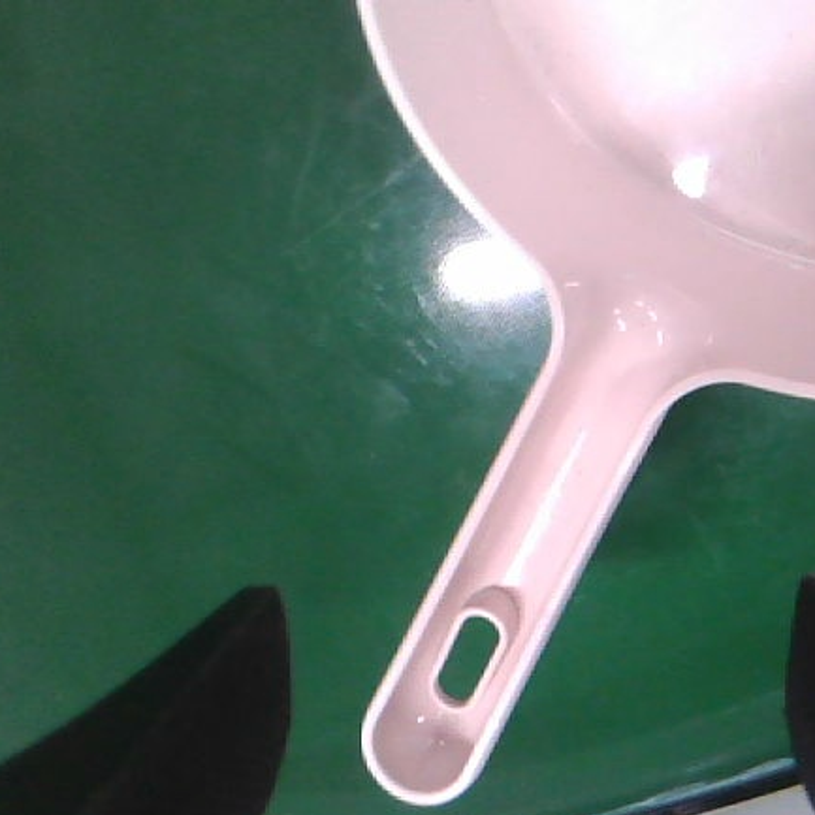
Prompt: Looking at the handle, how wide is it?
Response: 3 centimetres.

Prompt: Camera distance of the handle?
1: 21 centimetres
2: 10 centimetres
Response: 1

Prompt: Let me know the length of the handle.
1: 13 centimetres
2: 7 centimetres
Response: 1

